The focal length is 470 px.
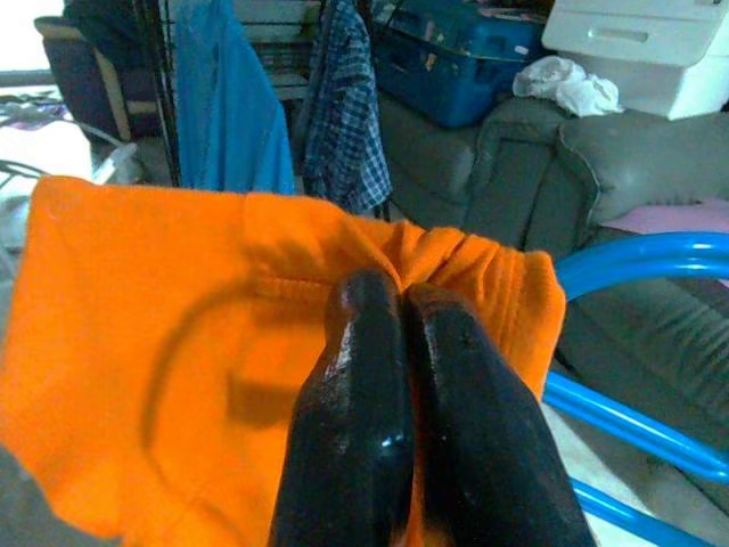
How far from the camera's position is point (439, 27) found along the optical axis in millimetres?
1181

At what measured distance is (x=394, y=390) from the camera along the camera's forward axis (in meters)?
0.062

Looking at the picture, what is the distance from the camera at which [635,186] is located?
3.072 feet

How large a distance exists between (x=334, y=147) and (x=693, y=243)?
74.8cm

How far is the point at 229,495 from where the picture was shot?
0.421ft

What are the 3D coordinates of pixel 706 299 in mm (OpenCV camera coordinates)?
(598, 46, 804)

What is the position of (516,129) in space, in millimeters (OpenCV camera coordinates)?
(359, -348, 1106)

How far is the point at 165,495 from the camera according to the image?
0.438 ft

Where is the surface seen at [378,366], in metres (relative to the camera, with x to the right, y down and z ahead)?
(0.002, 0.013, 0.065)

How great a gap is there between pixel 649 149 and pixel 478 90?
0.438 m

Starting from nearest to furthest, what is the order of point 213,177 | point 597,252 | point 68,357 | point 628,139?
1. point 597,252
2. point 68,357
3. point 213,177
4. point 628,139

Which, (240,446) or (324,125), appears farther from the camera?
(324,125)

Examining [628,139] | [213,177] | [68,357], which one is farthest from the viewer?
[628,139]

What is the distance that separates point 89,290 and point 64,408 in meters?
0.038

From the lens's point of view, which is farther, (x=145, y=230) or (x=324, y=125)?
(x=324, y=125)

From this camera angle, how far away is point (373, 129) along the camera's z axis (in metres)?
0.797

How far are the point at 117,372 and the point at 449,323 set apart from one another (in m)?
0.103

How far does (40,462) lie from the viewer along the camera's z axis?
0.138 metres

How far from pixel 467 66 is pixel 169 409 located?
3.895 ft

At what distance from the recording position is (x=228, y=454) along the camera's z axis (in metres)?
0.127

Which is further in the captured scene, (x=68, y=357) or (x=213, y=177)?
(x=213, y=177)

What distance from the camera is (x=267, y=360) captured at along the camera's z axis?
0.122m

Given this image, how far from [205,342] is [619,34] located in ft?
4.039
